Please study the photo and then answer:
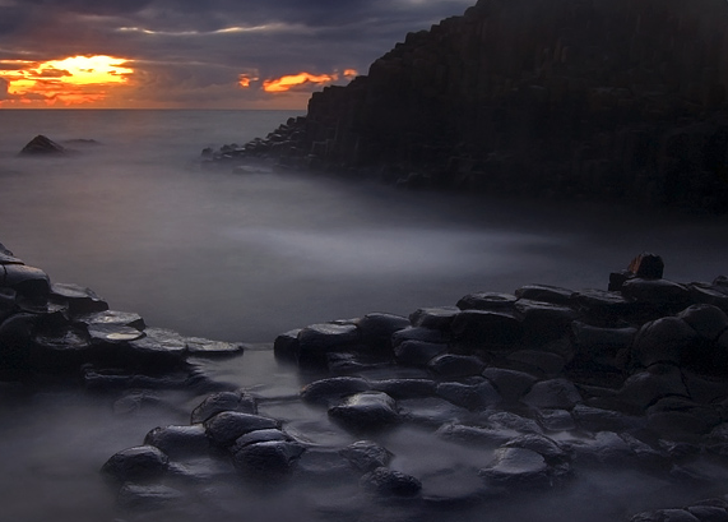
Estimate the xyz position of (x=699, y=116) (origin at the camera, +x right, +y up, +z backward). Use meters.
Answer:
(8.95, 3.85, -20.49)

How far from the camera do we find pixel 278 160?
106 ft

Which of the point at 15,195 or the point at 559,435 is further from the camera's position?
the point at 15,195

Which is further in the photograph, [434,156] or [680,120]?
[434,156]

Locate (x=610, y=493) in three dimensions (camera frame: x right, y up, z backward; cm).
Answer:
(137, -129, -429)

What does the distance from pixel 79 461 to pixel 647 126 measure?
1913cm

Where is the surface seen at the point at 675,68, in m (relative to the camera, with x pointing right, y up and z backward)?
(9.91, 6.14, -24.42)

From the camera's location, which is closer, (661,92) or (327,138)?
(661,92)

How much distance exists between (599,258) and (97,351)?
30.0 feet

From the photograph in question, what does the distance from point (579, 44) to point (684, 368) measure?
22.3m

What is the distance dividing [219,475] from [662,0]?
26.4 meters

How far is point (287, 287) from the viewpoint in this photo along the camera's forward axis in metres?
9.83

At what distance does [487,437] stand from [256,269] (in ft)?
21.7

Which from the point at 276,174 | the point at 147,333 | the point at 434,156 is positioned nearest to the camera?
the point at 147,333

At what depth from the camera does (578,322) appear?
6.40 meters

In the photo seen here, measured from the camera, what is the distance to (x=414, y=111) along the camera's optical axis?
1051 inches

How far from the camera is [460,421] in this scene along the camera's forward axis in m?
5.25

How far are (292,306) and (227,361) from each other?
7.40 ft

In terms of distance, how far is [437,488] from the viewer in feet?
14.0

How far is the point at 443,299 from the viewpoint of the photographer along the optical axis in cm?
919

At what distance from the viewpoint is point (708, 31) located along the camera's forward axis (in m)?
24.5

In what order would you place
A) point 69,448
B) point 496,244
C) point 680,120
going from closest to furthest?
point 69,448, point 496,244, point 680,120

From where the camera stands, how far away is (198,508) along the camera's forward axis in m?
4.01
